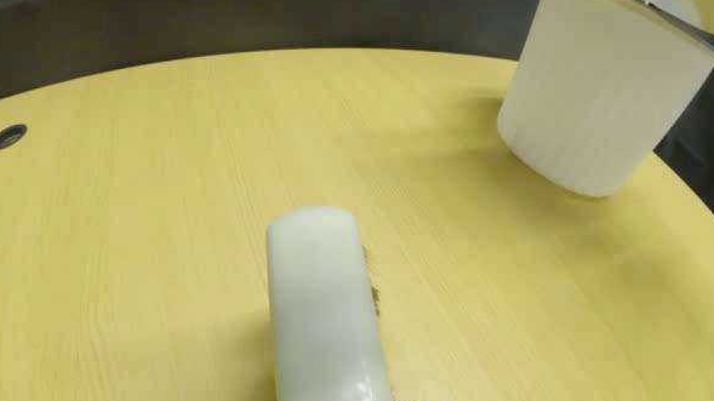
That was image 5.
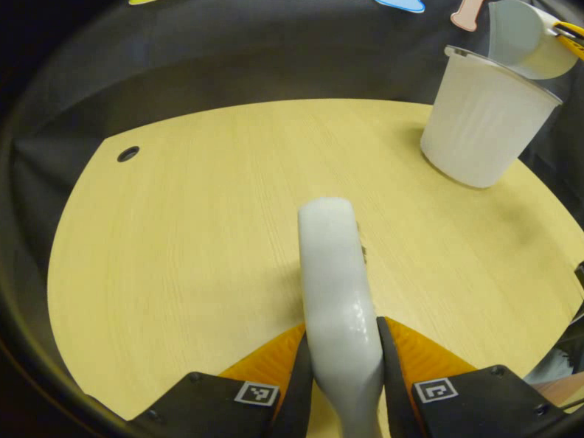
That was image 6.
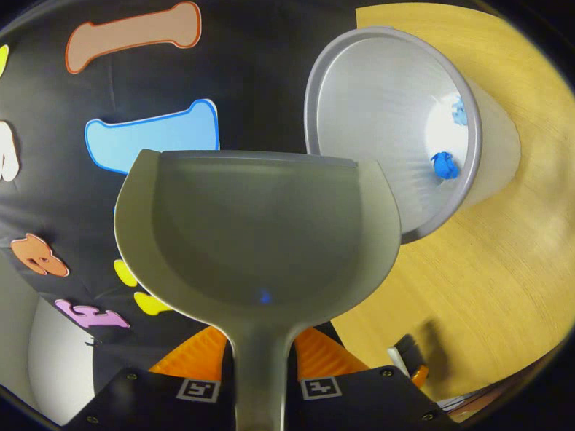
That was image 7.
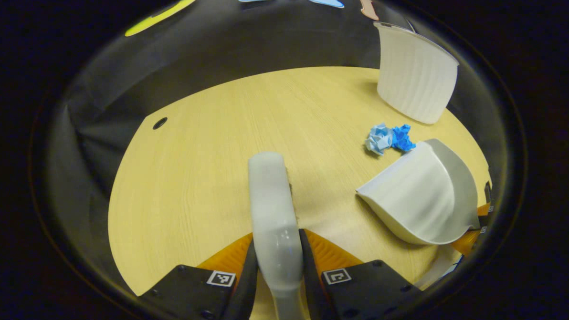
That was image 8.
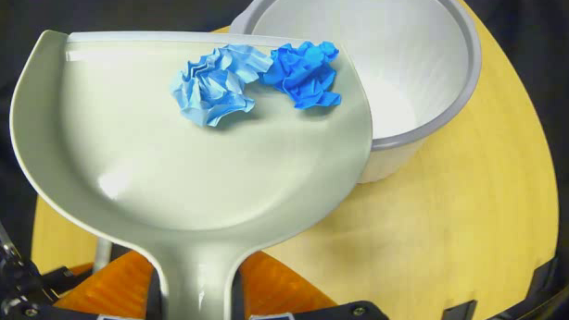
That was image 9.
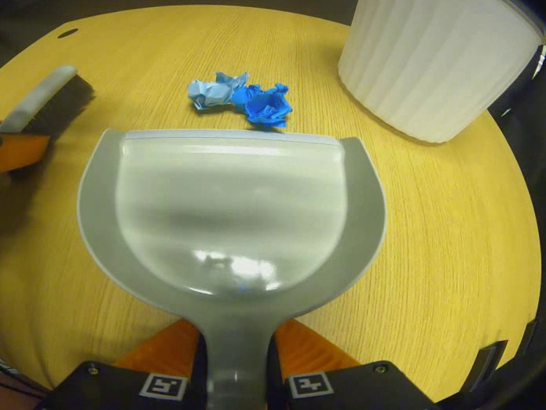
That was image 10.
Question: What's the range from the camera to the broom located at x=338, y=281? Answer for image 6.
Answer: 12.1 cm

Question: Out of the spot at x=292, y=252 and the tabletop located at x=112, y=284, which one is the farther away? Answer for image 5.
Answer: the tabletop located at x=112, y=284

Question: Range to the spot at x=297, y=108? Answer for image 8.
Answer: 28.3 cm

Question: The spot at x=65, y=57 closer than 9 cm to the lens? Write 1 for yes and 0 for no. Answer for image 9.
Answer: 0

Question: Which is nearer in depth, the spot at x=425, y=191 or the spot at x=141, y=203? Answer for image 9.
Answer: the spot at x=141, y=203

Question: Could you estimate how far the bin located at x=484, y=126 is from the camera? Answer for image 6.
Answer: 24.9 cm

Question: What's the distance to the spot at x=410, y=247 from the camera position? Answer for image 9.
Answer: 41.8 cm

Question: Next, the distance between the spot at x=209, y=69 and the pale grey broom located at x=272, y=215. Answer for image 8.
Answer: 51.4 cm

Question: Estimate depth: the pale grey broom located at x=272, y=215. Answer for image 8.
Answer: 11.4 cm

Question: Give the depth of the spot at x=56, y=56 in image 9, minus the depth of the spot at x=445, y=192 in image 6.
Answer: -20.8 cm

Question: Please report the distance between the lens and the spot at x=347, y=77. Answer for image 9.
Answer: 17.7 cm

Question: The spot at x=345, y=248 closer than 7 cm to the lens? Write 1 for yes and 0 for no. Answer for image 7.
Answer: 0

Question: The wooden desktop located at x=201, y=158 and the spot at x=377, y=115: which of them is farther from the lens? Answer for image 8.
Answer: the spot at x=377, y=115

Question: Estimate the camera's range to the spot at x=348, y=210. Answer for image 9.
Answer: 46.2 cm

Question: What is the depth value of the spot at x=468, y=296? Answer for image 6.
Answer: 22.1 cm

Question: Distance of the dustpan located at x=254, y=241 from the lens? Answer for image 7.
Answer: 14.0 cm

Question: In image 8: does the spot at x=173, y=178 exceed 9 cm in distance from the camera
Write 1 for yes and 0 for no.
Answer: 1

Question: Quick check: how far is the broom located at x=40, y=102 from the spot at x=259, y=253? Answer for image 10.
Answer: 23.5 cm

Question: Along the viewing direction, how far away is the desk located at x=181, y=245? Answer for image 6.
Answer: 27.9 cm

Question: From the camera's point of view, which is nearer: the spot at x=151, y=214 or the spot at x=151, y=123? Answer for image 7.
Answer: the spot at x=151, y=214

